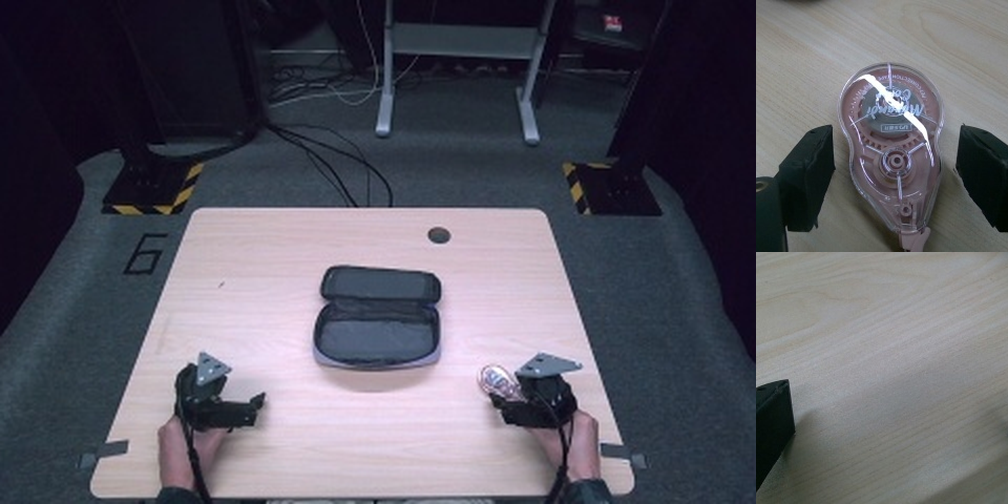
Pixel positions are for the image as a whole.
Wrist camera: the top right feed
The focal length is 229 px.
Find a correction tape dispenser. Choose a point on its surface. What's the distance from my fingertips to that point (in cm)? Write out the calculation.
Where the fingertips would meet: pixel (894, 139), depth ~ 11.2 cm
Correction tape dispenser: pixel (892, 146), depth ~ 8.7 cm
Ahead = object depth - fingertip depth = 8.7 - 11.2 = -2.5 cm
Right of the fingertips ~ -0.3 cm
Down from the fingertips ~ 0.1 cm
Straight-line distance = sqrt(ahead**2 + right**2 + down**2) = sqrt((-2.5)**2 + (-0.3)**2 + 0.1**2) = 2.5 cm
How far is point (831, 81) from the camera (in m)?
0.131
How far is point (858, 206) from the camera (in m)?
0.103
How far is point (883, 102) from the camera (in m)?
0.091
